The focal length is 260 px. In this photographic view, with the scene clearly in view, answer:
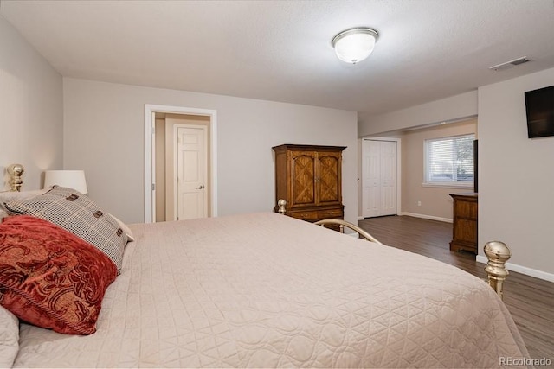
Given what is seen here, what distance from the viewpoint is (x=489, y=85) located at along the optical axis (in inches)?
135

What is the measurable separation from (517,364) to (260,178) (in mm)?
3425

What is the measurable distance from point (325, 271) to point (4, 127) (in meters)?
2.42

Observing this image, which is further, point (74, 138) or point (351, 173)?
point (351, 173)

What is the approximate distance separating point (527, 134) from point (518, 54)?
1096mm

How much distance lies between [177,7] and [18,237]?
5.61ft

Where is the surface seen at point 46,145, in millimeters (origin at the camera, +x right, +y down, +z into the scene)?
(-2289, -387, 2615)

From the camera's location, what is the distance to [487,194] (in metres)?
3.54

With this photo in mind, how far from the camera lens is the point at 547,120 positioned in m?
2.92

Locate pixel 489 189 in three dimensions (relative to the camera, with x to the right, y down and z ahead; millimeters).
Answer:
(2838, 69, 3520)

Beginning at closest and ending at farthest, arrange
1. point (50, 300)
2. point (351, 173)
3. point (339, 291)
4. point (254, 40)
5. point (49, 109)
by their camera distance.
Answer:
point (50, 300), point (339, 291), point (254, 40), point (49, 109), point (351, 173)

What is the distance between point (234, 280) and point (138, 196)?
2.88 meters

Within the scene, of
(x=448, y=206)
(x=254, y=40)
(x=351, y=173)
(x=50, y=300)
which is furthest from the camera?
(x=448, y=206)

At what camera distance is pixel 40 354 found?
2.10 feet

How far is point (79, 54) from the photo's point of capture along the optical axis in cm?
250

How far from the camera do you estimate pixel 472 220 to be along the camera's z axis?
13.0 feet

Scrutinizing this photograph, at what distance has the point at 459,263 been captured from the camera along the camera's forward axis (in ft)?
11.7

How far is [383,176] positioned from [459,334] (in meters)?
6.62

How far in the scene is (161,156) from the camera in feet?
17.1

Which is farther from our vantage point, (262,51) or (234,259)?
(262,51)

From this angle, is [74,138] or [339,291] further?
[74,138]

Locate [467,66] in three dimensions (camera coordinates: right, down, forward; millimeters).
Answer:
(2048, -1263, 2828)

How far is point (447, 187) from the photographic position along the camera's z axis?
630cm
